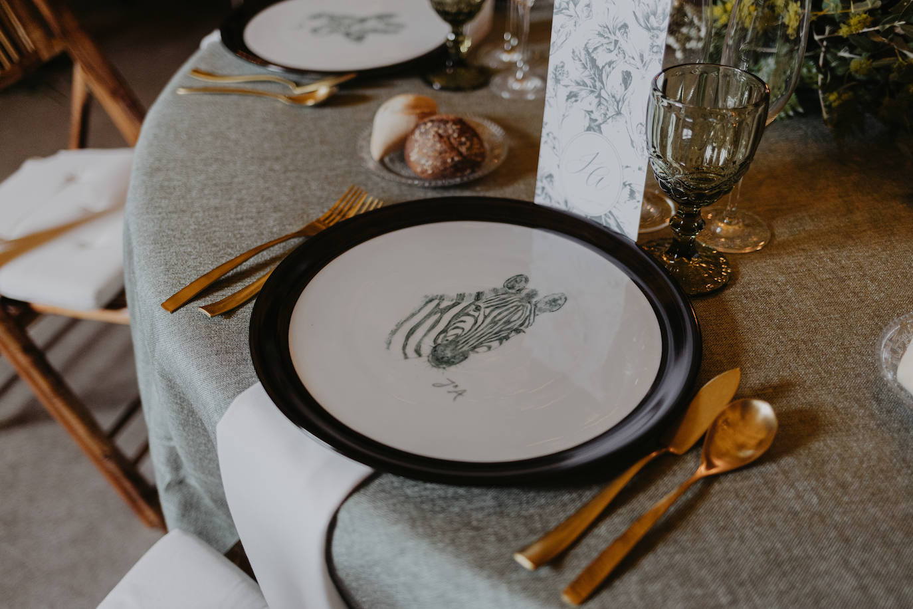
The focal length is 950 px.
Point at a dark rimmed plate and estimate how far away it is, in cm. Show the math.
Location: (473, 340)
Edges: (250, 329), (700, 351)
Apparent span = sqrt((700 - 250)^2 + (351 - 329)^2) = 451 px
Physical span ≈ 30.6 cm
Distance = focal length * physical span / apparent span = 950 * 30.6 / 451 = 64.5 cm
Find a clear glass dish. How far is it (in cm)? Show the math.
Location: (409, 177)
Edges: (369, 168), (506, 146)
Apparent span = sqrt((506 - 369)^2 + (168 - 146)^2) = 139 px
Physical span ≈ 12.7 cm
Distance = focal length * physical span / apparent span = 950 * 12.7 / 139 = 86.8 cm
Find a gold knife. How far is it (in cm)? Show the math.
Location: (605, 496)
Edges: (527, 567), (741, 377)
Apparent span = sqrt((741 - 527)^2 + (567 - 377)^2) = 286 px
Physical span ≈ 17.6 cm
Distance = focal length * physical span / apparent span = 950 * 17.6 / 286 = 58.5 cm
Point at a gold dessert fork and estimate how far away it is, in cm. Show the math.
Location: (307, 229)
Edges: (161, 306), (366, 193)
Apparent span = sqrt((366 - 161)^2 + (306 - 193)^2) = 234 px
Physical span ≈ 19.1 cm
Distance = focal length * physical span / apparent span = 950 * 19.1 / 234 = 77.5 cm
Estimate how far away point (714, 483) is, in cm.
57.3
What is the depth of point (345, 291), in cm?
68.3
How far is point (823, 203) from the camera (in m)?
0.809
